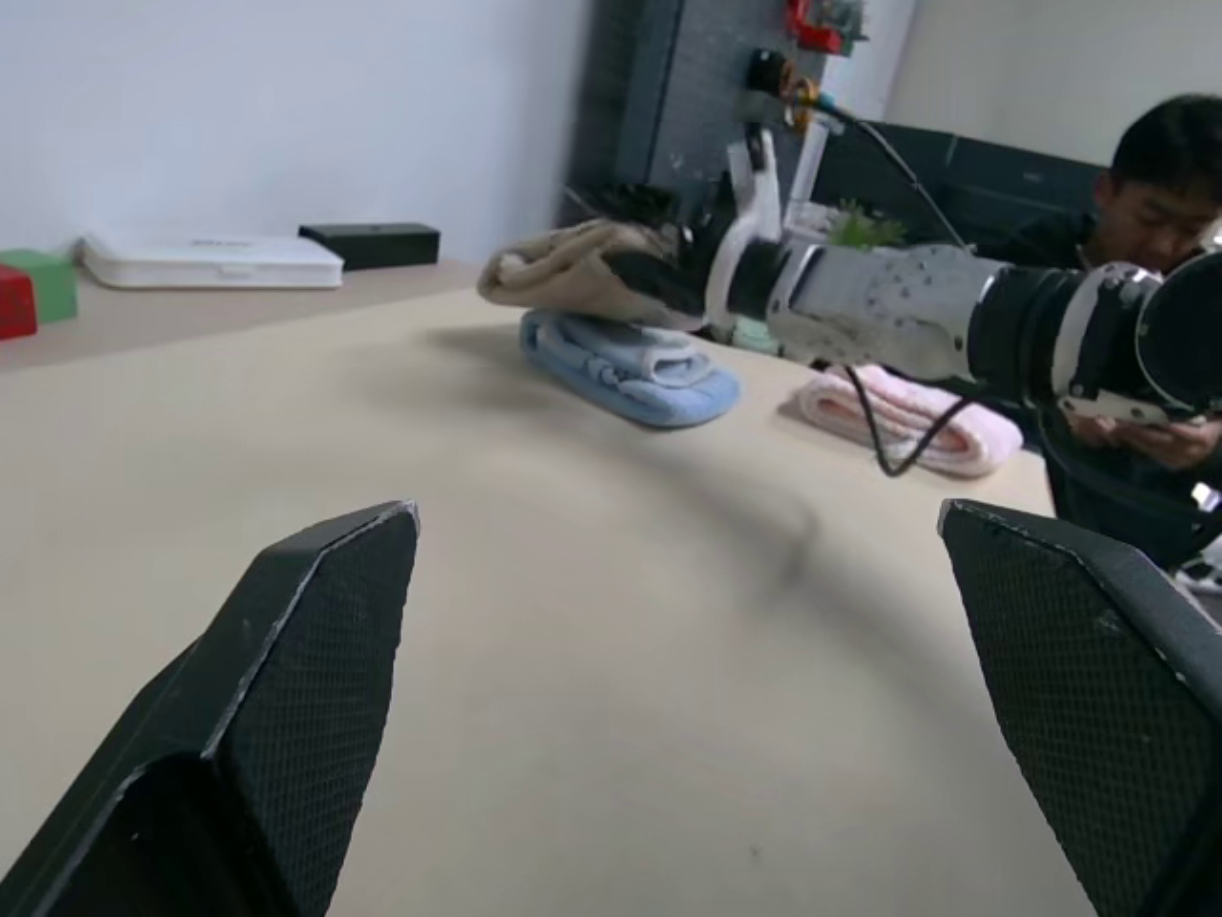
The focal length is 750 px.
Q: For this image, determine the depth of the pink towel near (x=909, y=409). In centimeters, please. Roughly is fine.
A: Roughly 61 cm
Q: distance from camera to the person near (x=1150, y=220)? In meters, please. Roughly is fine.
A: Roughly 1.02 m
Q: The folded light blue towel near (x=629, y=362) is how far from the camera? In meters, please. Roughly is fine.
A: Roughly 0.57 m
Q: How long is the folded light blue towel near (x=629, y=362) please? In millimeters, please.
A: Roughly 178 mm
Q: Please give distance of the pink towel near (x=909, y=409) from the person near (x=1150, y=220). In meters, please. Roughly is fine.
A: Roughly 0.70 m
